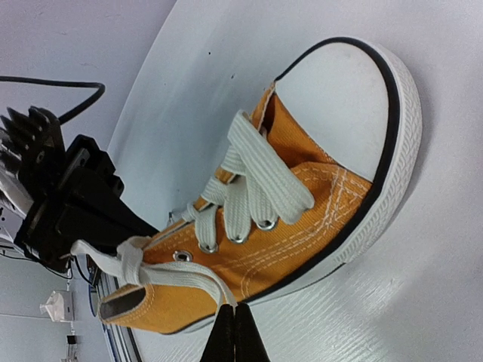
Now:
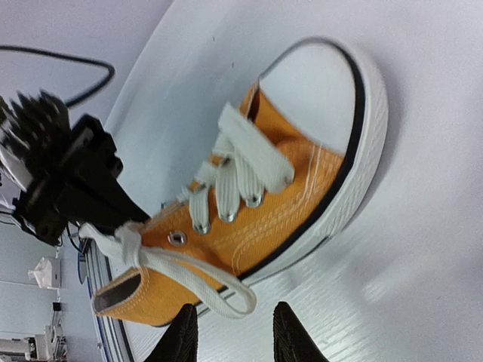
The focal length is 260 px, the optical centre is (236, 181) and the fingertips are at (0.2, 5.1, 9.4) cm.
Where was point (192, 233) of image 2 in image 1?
[198, 252]
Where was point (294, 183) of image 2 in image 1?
[313, 209]
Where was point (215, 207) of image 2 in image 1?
[223, 228]
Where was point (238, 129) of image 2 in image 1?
[248, 145]
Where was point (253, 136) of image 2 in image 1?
[265, 156]
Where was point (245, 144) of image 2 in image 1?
[257, 164]
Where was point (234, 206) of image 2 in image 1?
[244, 229]
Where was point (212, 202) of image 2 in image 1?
[220, 222]
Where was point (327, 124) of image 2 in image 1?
[353, 143]
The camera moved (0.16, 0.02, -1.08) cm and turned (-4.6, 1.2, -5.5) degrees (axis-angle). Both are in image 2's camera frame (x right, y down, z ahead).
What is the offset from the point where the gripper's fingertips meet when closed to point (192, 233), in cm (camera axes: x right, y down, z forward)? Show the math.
Match in image 1: (198, 252)
Lens distortion: small
Without the rotation = (198, 252) rotated by (4.6, -1.2, 5.5) degrees = (188, 226)
Shift in y = 226 - 233 = -7 px, too small to triangulate
Depth by eye ≈ 13.5 cm
Right of the camera = (x - centre x) * depth / focal length = (192 - 236) * 13.5 / 260 = -2.3 cm
Down from the camera = (y - centre y) * depth / focal length = (233 - 181) * 13.5 / 260 = 2.7 cm
Offset = (right, down, depth) - fingertips = (-2.3, 2.7, 13.5) - (0.2, 5.1, 9.4) = (-2.5, -2.4, 4.1) cm
Would closing now pinch that exact spot? no
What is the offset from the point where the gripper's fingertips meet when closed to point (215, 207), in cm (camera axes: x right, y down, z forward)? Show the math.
Match in image 1: (223, 228)
Lens distortion: small
Without the rotation = (223, 228) rotated by (4.6, -1.2, 5.5) degrees = (214, 205)
Shift in y = 205 - 207 = -2 px, too small to triangulate
Depth by eye ≈ 12.6 cm
Right of the camera = (x - centre x) * depth / focal length = (215 - 236) * 12.6 / 260 = -1.0 cm
Down from the camera = (y - centre y) * depth / focal length = (207 - 181) * 12.6 / 260 = 1.3 cm
Offset = (right, down, depth) - fingertips = (-1.0, 1.3, 12.6) - (0.2, 5.1, 9.4) = (-1.2, -3.8, 3.2) cm
Would closing now pinch that exact spot? no
